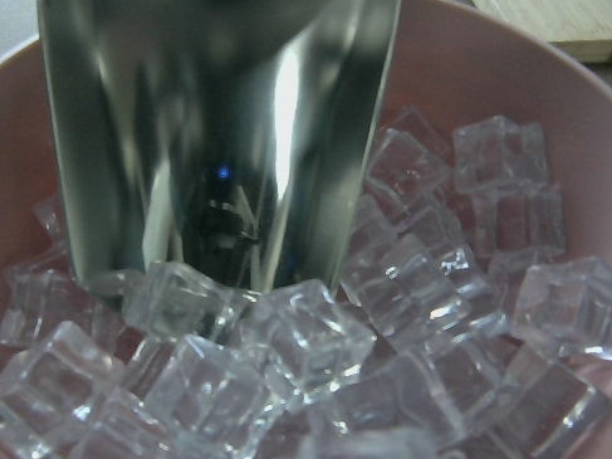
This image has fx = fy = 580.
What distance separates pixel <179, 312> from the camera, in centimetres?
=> Around 16.7 centimetres.
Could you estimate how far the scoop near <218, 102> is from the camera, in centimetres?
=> The depth is 17.4 centimetres.
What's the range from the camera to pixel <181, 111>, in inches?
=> Roughly 6.9 inches.
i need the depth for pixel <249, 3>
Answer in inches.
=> I'd say 6.7 inches.
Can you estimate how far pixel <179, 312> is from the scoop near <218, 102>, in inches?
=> approx 2.5 inches
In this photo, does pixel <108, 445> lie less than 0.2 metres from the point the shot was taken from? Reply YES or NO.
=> YES
